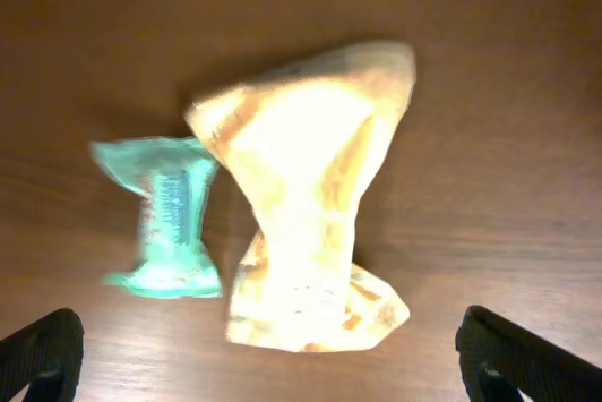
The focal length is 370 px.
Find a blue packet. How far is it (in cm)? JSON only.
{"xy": [163, 168], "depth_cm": 24.2}
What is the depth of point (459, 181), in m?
0.261
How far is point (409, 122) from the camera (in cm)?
25.8
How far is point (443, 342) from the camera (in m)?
0.285
